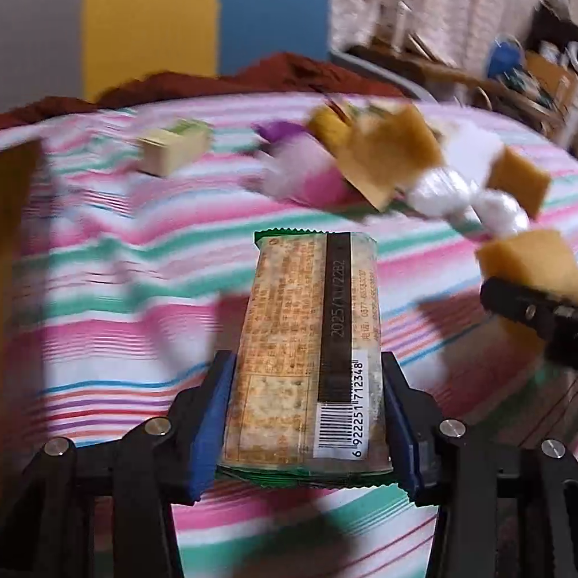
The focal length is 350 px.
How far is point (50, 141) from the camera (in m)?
0.31
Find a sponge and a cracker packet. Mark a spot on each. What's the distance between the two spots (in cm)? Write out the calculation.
Sponge: at (532, 261), depth ≈ 14.8 cm
Cracker packet: at (306, 342), depth ≈ 11.1 cm
Gap in the image plane ≈ 11.6 cm
Depth gap = 14.8 - 11.1 = 3.7 cm
Total distance = √(gap in the image plane² + depth gap²) = √(11.6² + 3.7²) = 12.2 cm
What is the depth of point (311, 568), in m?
0.10
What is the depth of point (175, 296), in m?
0.18
